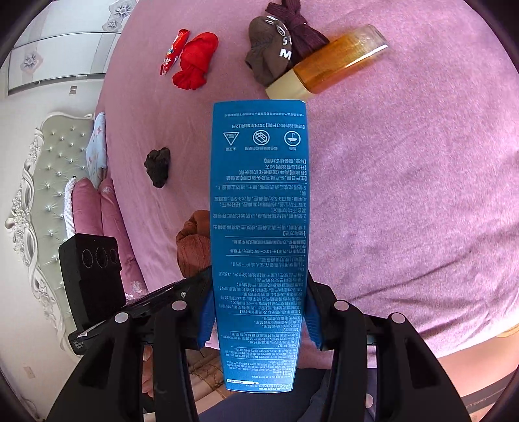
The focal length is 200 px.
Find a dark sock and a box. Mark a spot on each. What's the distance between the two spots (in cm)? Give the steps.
Dark sock: at (158, 167), depth ≈ 33.0 cm
Box: at (259, 227), depth ≈ 9.4 cm
Difference across the image ≈ 21.1 cm
Depth difference = 33.0 - 9.4 = 23.6 cm
Straight-line distance = √(difference across the image² + depth difference²) = √(21.1² + 23.6²) = 31.7 cm
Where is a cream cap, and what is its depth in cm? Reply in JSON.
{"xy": [288, 86], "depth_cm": 14.3}
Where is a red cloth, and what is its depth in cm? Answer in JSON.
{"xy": [195, 62], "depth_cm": 20.0}
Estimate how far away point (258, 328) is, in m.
0.097
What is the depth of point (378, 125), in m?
0.148
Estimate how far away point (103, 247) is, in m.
0.129
